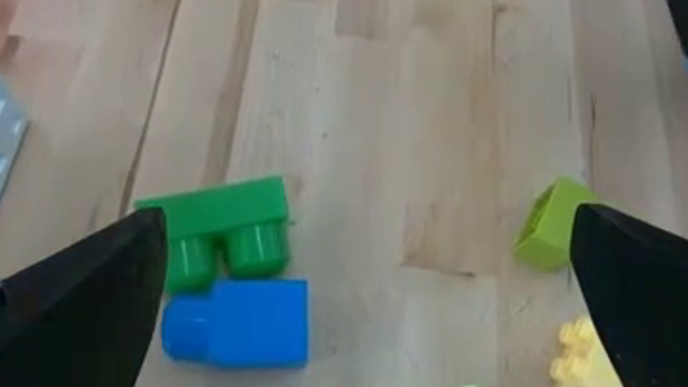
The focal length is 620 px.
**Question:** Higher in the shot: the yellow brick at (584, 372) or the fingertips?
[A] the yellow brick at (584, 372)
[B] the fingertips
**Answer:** [B]

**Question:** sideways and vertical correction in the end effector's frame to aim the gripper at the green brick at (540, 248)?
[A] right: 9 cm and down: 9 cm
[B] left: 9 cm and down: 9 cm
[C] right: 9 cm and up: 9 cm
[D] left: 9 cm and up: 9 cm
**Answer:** [A]

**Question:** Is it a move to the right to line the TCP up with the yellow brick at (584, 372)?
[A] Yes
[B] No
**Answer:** [A]

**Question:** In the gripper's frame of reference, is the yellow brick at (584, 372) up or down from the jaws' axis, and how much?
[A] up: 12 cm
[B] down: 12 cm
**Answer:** [B]

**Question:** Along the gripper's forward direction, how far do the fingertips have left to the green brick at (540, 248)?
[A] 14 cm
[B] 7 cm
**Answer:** [A]

